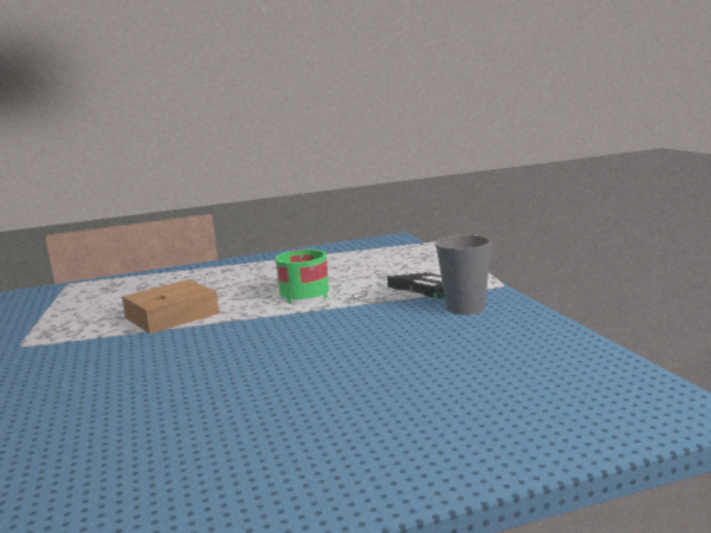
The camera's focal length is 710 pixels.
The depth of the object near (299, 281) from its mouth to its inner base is 5.5 centimetres.
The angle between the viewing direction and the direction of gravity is 74 degrees.
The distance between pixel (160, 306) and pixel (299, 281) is 19.4 centimetres.
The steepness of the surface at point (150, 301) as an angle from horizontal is 3 degrees.
